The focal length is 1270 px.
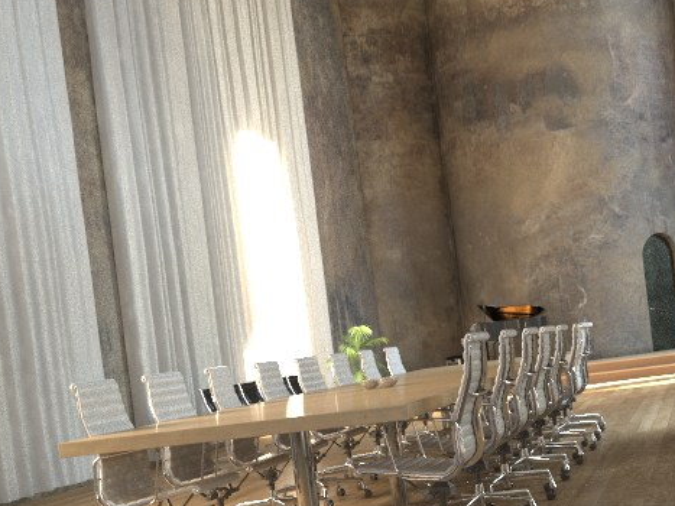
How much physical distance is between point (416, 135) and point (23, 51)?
1447cm

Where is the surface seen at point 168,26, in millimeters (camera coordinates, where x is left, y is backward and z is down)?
(2141, -16702, -2847)

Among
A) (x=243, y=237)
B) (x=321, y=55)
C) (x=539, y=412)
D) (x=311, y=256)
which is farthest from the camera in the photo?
(x=321, y=55)

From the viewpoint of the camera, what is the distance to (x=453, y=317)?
2656 centimetres

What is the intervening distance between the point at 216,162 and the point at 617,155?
32.4 feet

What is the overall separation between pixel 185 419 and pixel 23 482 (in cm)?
549

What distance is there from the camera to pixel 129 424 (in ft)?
21.1

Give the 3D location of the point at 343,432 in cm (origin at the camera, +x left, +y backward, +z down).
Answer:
(-4, -840, 120)

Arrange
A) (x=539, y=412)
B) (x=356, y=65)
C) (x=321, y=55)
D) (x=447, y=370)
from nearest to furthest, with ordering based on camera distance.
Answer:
(x=539, y=412)
(x=447, y=370)
(x=321, y=55)
(x=356, y=65)

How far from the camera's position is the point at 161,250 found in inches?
602

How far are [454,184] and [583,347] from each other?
50.7ft

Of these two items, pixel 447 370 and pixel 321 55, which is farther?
pixel 321 55

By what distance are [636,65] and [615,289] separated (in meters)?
4.37

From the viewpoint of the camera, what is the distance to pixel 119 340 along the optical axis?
1431cm

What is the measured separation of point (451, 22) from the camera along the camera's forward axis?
26017 mm

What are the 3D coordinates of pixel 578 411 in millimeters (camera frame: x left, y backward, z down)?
(-2862, -14853, 1871)

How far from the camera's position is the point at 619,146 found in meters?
24.6

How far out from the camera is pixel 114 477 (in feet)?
19.9

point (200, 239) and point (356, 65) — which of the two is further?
point (356, 65)

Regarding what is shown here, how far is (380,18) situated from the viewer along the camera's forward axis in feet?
86.8

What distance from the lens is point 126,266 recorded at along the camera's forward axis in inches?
570

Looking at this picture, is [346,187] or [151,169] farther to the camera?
[346,187]

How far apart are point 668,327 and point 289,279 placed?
8.73 meters
